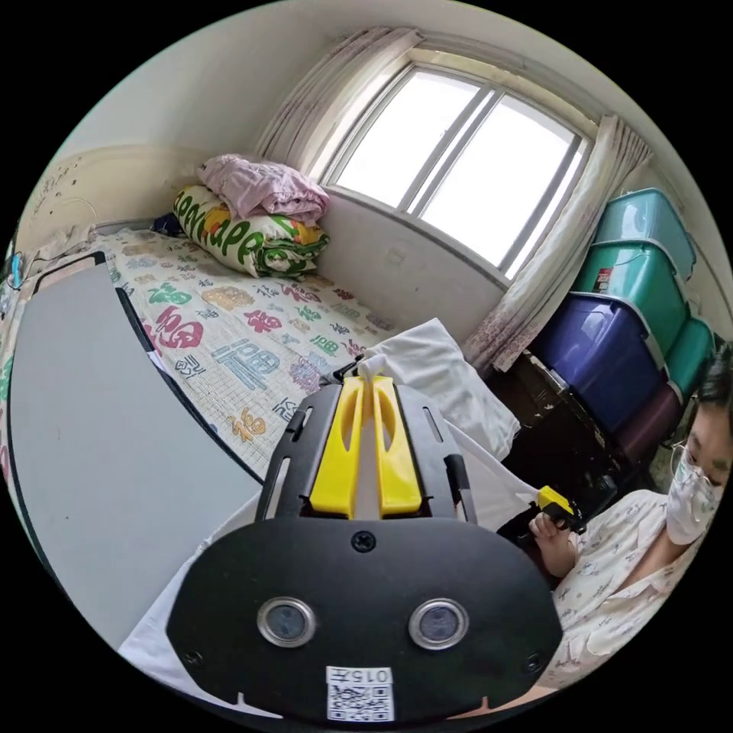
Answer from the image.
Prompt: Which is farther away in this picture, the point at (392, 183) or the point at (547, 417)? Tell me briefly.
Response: The point at (392, 183).

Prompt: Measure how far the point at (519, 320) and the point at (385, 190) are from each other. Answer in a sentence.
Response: The distance is about 5.6 feet.

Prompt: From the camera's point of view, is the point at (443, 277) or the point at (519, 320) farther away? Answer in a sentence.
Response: I'd go with the point at (443, 277).

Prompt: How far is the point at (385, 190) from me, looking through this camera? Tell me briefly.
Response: 5.3 feet.

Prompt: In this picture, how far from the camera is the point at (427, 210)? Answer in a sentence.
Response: It's about 5.1 feet away.

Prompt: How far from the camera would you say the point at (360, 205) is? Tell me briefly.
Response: Maybe 4.8 feet.

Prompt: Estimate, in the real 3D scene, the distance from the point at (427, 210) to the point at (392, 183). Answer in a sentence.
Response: They're about 1.5 feet apart.

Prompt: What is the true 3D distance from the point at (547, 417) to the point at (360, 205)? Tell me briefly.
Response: Somewhere around 6.4 feet.

